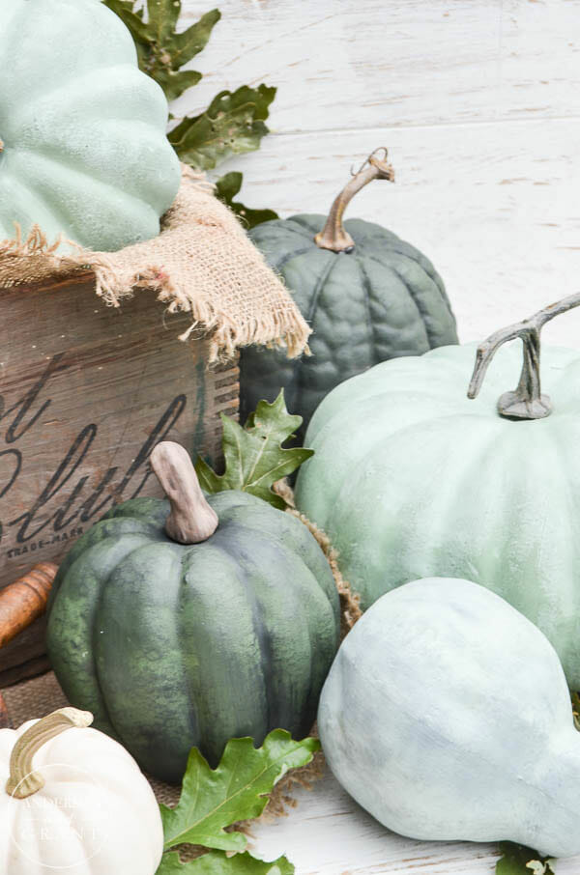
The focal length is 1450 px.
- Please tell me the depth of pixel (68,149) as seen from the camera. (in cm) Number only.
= 77.1
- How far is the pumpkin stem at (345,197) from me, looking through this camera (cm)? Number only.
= 95.5
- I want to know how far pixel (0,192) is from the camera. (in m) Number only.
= 0.764
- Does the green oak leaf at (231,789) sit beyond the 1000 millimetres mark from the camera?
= no
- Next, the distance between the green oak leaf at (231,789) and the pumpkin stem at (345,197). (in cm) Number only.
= 42.6
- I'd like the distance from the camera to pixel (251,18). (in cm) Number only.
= 105.0
